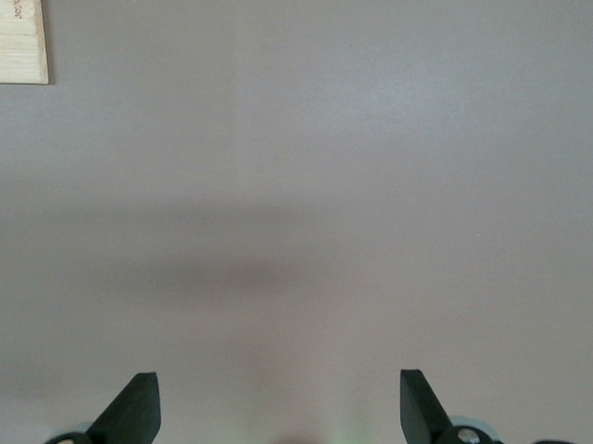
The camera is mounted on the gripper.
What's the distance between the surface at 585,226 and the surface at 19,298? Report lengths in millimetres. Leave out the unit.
900
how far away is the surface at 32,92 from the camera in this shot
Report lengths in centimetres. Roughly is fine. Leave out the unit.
61
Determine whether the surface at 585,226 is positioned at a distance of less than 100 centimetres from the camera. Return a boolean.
True
